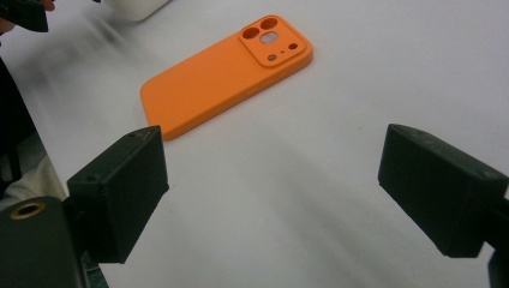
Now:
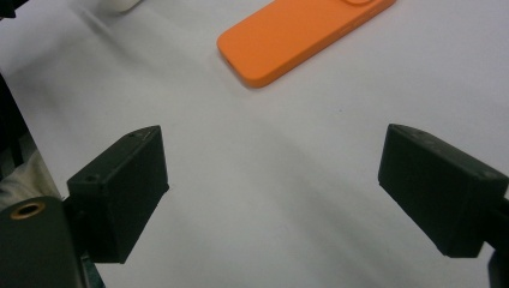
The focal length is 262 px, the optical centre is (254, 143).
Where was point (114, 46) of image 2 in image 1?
[128, 54]
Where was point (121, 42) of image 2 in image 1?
[135, 51]
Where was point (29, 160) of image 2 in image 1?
[38, 166]
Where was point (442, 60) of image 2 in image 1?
[459, 79]
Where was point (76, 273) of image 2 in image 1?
on the gripper
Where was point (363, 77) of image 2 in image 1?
[379, 93]
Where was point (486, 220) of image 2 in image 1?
on the gripper
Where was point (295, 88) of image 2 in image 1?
[311, 102]
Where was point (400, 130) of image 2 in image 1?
on the gripper
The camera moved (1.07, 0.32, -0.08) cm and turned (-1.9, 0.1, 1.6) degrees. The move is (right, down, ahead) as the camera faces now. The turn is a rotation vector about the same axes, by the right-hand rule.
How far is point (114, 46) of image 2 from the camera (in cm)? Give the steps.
Match in image 1: (128, 54)
Lens distortion: small
Without the rotation = (128, 54) rotated by (1.9, -0.1, -1.6) degrees = (123, 48)
Disparity in x = 123 - 114 = 9 px, too small to triangulate
Depth by eye ≈ 29.9 cm
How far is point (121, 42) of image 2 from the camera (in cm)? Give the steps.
Match in image 1: (135, 51)
Lens distortion: small
Without the rotation = (135, 51) rotated by (1.9, -0.1, -1.6) degrees = (130, 44)
Disparity in x = 130 - 121 = 9 px, too small to triangulate
Depth by eye ≈ 29.9 cm
